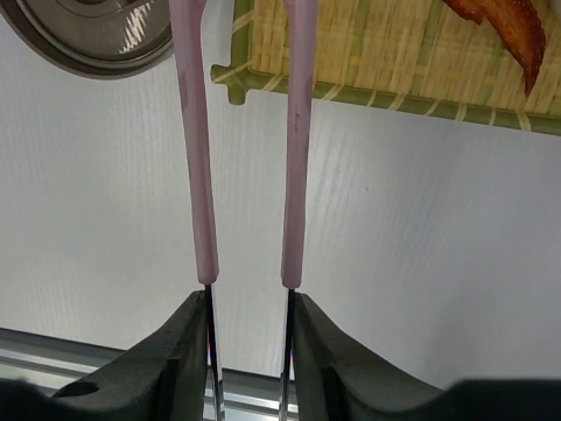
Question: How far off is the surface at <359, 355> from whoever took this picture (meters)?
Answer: 0.092 m.

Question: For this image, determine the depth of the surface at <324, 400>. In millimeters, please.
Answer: 73 mm.

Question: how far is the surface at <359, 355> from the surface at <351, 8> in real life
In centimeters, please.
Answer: 19.1 cm.

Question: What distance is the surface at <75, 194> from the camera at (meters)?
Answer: 0.301 m.

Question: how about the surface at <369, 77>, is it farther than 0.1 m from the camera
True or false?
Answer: True.

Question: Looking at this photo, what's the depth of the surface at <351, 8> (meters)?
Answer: 0.232 m.

